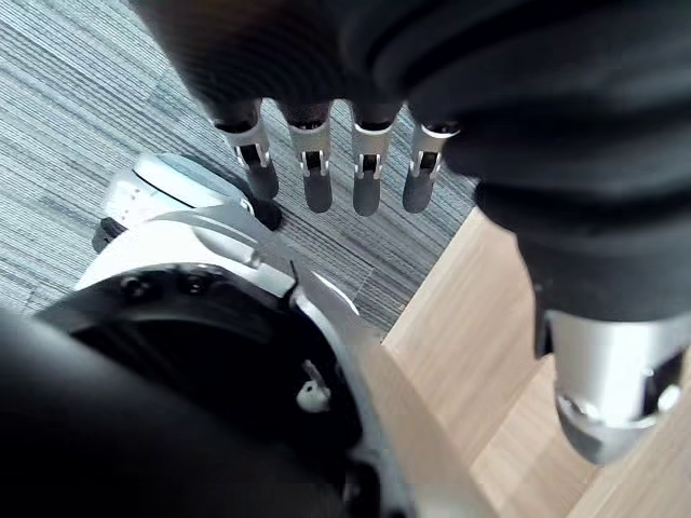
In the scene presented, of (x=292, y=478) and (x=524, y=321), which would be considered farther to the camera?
(x=524, y=321)

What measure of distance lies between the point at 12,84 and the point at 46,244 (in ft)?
0.77

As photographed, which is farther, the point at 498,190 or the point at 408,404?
the point at 408,404

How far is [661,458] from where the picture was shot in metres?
0.30

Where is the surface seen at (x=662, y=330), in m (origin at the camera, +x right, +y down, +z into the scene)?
(0.044, 0.009, 0.047)

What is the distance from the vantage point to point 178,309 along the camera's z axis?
8.2 centimetres

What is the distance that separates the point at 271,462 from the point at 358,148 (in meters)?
0.12

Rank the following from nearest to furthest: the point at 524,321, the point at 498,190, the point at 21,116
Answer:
1. the point at 498,190
2. the point at 21,116
3. the point at 524,321

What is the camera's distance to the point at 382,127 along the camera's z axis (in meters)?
0.12

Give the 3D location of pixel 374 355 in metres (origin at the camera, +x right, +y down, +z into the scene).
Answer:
(0.006, 0.030, 0.113)

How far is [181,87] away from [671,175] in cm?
63.7

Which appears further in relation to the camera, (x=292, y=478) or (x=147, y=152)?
(x=147, y=152)

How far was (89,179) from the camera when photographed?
20.26 inches

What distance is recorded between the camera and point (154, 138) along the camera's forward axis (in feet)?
1.73

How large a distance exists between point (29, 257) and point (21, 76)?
26.7cm

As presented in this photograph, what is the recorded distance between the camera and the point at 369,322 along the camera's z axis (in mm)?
713

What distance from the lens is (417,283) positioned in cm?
72.5

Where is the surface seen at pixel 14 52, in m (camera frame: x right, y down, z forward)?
(-0.485, -0.307, 0.452)

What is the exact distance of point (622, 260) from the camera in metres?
0.05

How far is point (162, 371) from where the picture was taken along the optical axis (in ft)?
0.23

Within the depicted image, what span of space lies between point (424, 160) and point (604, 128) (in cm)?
8.4

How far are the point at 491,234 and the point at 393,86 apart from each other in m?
0.67

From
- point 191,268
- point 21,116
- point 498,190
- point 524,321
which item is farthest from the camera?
point 524,321
